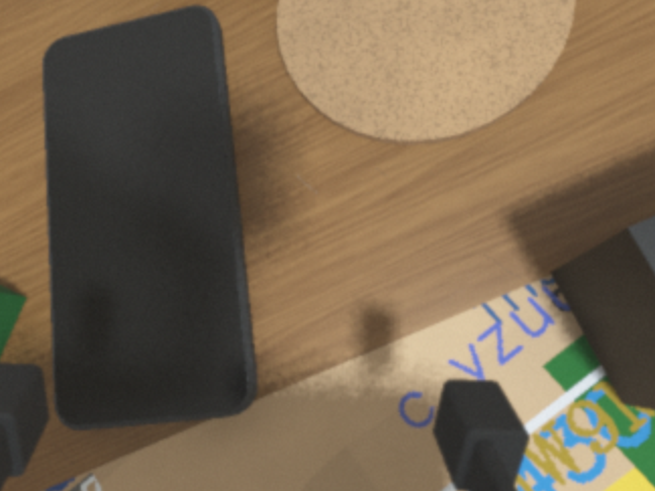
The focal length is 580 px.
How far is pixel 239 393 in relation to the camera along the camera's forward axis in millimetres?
178

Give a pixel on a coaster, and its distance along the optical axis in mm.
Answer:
(425, 11), 200 mm

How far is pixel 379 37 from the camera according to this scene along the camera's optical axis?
0.200 meters

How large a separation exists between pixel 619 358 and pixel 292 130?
11.8 centimetres

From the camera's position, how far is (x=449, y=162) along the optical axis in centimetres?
19.3

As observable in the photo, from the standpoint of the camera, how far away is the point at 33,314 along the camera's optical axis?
0.199 m

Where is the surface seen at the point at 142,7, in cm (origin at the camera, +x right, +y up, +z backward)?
(-7.1, 9.1, -21.7)

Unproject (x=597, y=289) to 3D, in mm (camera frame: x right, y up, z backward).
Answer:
(66, -11, -154)

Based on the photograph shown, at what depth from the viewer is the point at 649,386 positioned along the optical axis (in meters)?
0.150

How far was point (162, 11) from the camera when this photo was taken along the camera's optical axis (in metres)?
0.216

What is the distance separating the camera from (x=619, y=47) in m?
0.194

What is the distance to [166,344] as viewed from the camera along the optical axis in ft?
0.600

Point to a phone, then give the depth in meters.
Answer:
(144,227), 0.191 meters
